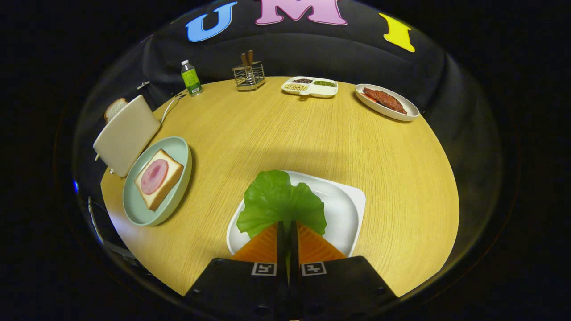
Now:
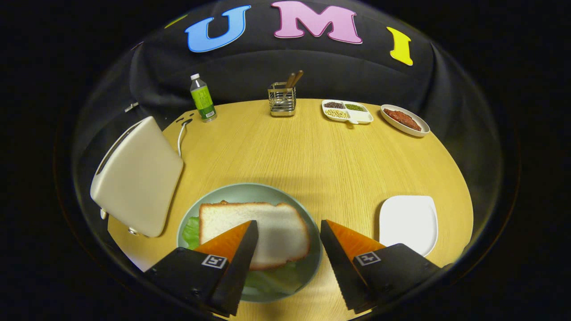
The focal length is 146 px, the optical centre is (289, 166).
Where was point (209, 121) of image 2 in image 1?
[195, 95]
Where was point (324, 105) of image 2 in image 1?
[290, 81]
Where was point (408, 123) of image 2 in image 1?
[389, 104]
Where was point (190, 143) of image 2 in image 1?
[172, 112]
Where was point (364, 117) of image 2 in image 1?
[325, 91]
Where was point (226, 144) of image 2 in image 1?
[192, 114]
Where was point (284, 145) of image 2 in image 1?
[226, 114]
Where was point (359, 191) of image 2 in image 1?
[253, 158]
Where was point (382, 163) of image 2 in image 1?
[309, 135]
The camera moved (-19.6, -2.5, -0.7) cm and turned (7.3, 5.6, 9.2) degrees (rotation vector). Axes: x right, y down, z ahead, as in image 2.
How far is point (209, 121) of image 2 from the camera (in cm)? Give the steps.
Same point in image 1: (195, 95)
Lens distortion: too large to triangulate
Estimated depth: about 45.6 cm
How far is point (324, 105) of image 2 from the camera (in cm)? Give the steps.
Same point in image 1: (290, 81)
Lens distortion: too large to triangulate
Estimated depth: about 44.5 cm
